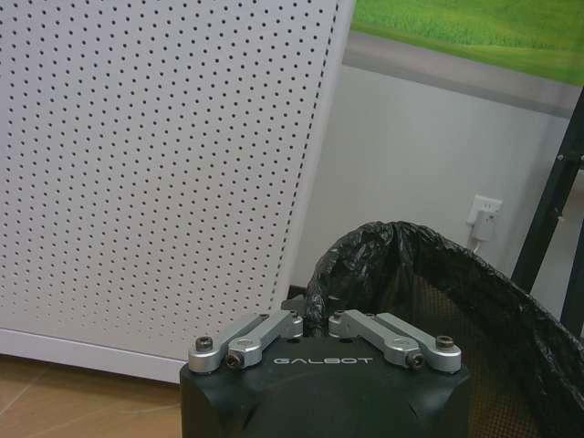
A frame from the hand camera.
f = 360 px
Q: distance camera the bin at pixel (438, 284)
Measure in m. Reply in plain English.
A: Looking through the camera, the bin at pixel (438, 284) is about 0.294 m away.
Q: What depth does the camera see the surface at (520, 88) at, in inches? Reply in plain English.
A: From the lens, the surface at (520, 88) is about 37.3 in away.
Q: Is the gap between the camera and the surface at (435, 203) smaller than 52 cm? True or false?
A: false
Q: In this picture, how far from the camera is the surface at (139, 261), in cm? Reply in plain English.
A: The surface at (139, 261) lies at roughly 51.4 cm from the camera.
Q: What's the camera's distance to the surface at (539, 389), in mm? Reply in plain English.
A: The estimated depth of the surface at (539, 389) from the camera is 260 mm.
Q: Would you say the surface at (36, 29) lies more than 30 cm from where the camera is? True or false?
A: true
